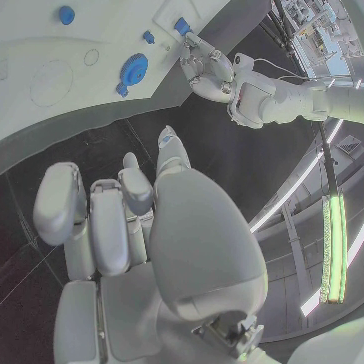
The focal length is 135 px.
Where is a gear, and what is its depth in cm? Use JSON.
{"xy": [134, 70], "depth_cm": 21.9}
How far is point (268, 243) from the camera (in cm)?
224.1
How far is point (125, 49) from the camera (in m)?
0.178
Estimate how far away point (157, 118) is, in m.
0.990
